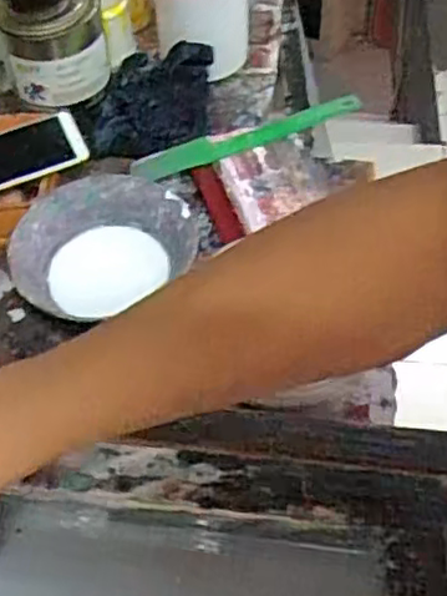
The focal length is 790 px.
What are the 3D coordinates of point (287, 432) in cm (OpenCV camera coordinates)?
(3.6, 7.5, 46.7)

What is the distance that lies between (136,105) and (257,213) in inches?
7.09

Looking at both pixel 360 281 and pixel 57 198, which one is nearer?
pixel 360 281

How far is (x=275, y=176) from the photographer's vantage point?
759 millimetres

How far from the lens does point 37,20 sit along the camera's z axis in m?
0.73

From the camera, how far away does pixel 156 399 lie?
348 millimetres

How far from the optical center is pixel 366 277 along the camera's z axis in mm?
342

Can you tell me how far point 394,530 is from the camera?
0.41 meters

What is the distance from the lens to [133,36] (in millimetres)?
920

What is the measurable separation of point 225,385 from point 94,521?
5.30 inches

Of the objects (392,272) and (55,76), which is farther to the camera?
(55,76)

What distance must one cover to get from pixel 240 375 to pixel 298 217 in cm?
7.4

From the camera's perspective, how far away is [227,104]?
2.815ft

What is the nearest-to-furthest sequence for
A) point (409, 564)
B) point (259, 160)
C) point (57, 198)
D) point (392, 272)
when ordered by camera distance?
point (392, 272) → point (409, 564) → point (57, 198) → point (259, 160)

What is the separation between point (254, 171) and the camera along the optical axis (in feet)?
2.52

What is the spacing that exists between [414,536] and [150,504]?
0.13 m

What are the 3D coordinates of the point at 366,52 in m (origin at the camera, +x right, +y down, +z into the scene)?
(0.490, -0.838, 2.661)

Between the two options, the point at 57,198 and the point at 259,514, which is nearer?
the point at 259,514

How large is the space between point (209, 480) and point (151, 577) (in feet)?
0.19

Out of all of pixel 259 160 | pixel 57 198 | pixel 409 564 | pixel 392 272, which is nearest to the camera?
pixel 392 272

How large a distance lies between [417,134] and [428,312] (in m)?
1.74

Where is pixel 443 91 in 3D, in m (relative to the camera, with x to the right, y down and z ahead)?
(0.555, -0.522, 1.987)

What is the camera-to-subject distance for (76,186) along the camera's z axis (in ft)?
2.30
